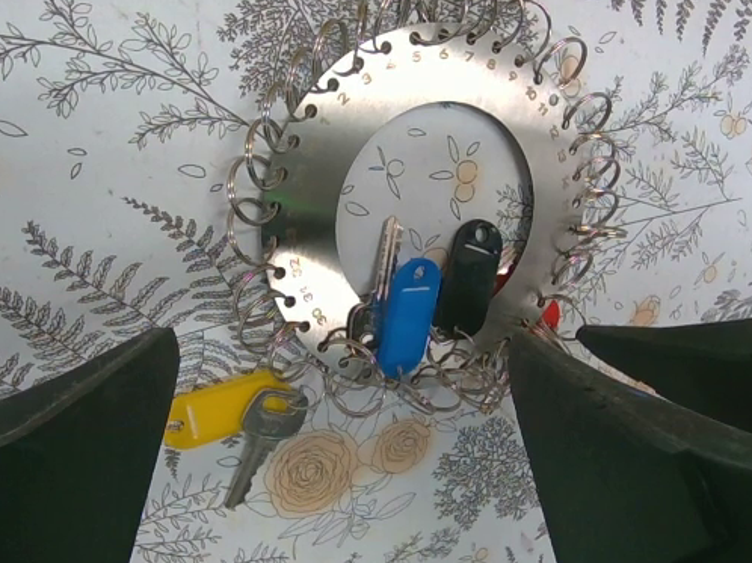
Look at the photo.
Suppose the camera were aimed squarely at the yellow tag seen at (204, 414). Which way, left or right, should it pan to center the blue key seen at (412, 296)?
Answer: right
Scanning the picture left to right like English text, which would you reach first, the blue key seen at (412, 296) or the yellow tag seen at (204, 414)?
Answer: the yellow tag
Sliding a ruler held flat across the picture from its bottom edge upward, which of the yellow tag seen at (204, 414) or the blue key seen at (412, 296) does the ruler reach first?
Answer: the yellow tag
